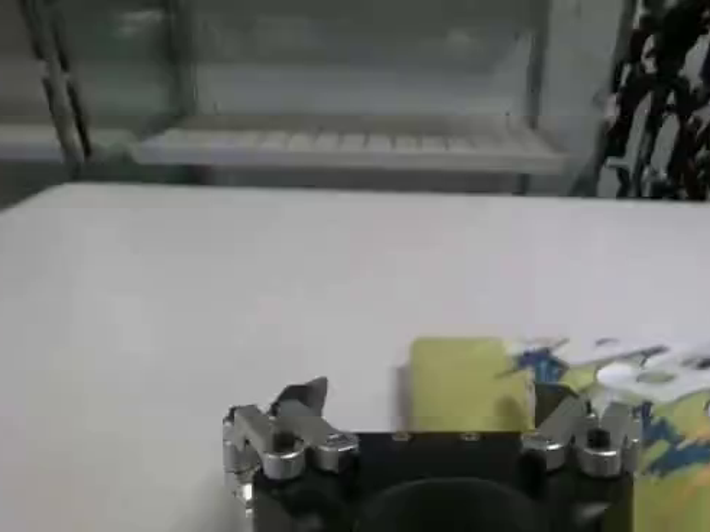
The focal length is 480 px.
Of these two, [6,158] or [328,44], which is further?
[328,44]

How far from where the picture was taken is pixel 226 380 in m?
0.27

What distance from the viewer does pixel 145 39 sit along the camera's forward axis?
1.20 meters

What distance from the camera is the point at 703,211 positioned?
51.2 cm

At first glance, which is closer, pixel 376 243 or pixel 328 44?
pixel 376 243

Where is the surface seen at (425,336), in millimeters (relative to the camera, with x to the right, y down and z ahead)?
(47, 46, 308)

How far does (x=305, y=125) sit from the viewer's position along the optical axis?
117.4cm

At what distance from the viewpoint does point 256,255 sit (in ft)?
1.37

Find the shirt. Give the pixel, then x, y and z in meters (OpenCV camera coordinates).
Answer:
(687,418), at (0.160, 0.073, 0.214)

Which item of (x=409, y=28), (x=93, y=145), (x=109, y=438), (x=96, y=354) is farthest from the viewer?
(x=409, y=28)

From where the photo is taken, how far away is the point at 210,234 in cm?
45.6

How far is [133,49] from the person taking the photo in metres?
1.12

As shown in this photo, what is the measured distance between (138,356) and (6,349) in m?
0.08

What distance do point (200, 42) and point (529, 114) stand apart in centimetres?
87.4

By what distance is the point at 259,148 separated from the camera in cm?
100.2

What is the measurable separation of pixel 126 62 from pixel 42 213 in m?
0.72

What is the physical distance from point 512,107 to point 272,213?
97.3 centimetres

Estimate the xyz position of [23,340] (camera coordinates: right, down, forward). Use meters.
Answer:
(-0.203, 0.046, 0.311)
